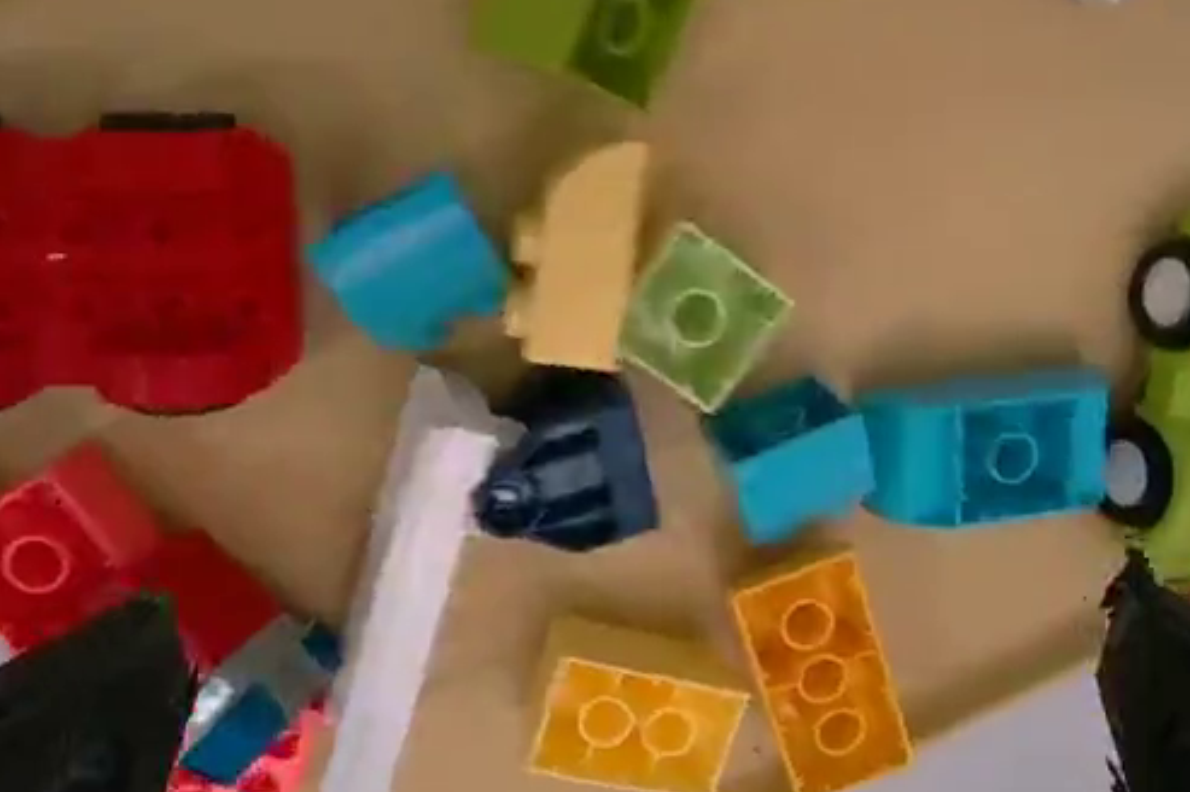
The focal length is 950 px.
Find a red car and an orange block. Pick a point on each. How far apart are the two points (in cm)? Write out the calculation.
Red car: at (68, 269), depth ≈ 18.4 cm
Orange block: at (821, 672), depth ≈ 23.6 cm
Offset in the image plane ≈ 18.7 cm
Depth offset = 23.6 - 18.4 = 5.2 cm
Straight-line distance = √(offset in the image plane² + depth offset²) = √(18.7² + 5.2²) = 19.4 cm
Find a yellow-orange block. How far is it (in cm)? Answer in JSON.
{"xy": [640, 711], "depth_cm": 22.8}
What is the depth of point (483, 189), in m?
0.220
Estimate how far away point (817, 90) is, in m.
0.227
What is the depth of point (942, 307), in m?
0.242
